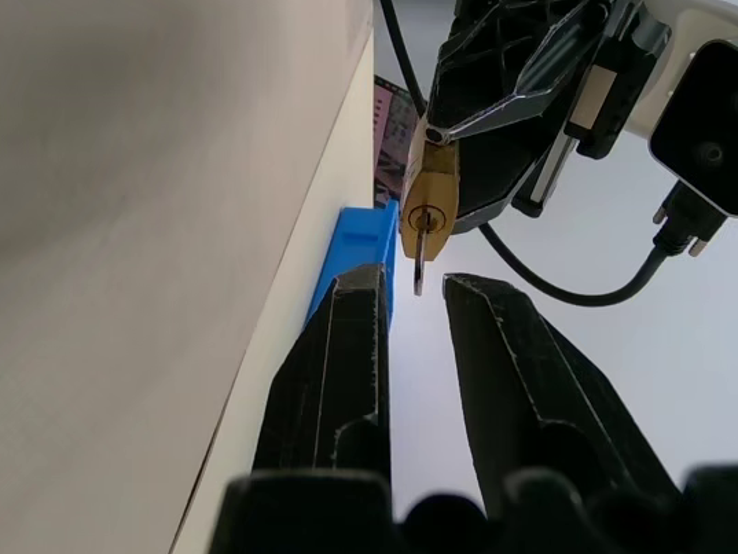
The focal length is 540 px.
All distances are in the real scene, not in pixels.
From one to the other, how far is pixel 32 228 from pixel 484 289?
0.392 ft

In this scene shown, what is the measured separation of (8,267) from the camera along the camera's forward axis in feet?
0.447

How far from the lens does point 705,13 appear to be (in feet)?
0.494

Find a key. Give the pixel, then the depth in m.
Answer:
(419, 263), 0.113 m

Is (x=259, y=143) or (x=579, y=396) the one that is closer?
(x=579, y=396)

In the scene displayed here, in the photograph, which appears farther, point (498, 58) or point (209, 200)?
point (209, 200)

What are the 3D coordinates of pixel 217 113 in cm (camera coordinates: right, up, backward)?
(-6.7, 7.3, -24.1)

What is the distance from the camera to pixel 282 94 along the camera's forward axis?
0.325 meters

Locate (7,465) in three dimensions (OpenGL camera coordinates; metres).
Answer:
(-0.101, -0.053, -0.155)

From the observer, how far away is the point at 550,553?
0.051m

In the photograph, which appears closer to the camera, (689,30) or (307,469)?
(307,469)

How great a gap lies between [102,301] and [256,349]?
0.657 feet

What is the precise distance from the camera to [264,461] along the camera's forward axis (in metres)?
0.067

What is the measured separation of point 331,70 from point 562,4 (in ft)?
1.089

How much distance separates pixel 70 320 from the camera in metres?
0.166

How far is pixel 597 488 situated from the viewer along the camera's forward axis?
6.3 cm

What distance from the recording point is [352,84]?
0.546m

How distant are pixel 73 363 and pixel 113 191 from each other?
0.056m
